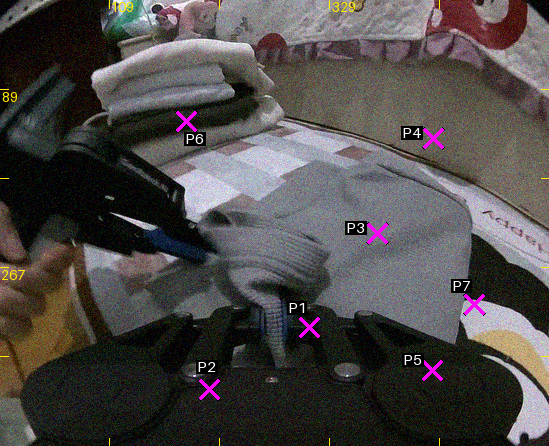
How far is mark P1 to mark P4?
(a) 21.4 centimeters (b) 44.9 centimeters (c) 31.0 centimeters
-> b
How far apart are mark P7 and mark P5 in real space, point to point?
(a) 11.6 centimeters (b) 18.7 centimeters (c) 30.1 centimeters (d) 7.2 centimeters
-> b
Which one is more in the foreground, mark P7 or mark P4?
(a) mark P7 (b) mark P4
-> a
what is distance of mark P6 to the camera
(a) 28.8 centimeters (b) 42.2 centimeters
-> b
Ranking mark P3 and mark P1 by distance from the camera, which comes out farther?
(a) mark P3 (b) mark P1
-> a
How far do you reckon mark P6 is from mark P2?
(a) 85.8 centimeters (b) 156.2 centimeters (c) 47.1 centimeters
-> c
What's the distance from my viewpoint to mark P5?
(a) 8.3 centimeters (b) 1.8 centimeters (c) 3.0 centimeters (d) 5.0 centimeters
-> d
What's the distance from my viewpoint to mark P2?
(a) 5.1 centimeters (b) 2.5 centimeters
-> a
